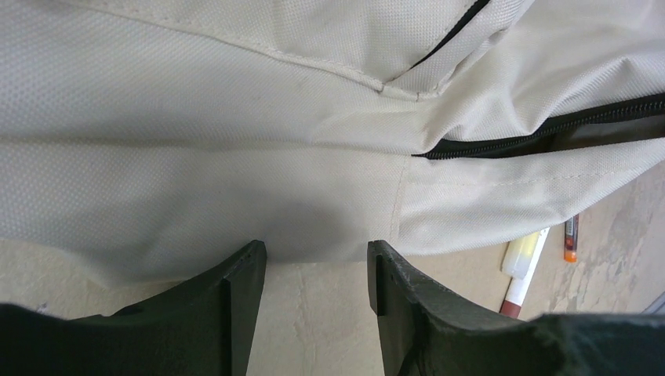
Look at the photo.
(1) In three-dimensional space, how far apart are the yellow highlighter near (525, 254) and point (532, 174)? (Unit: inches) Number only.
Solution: 4.0
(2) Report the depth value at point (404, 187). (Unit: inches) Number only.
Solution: 6.9
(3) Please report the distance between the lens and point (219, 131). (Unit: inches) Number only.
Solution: 4.7
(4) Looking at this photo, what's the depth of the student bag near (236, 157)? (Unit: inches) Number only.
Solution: 5.1
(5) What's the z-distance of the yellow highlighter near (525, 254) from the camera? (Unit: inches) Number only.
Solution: 10.5
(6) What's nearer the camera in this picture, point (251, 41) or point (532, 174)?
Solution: point (251, 41)
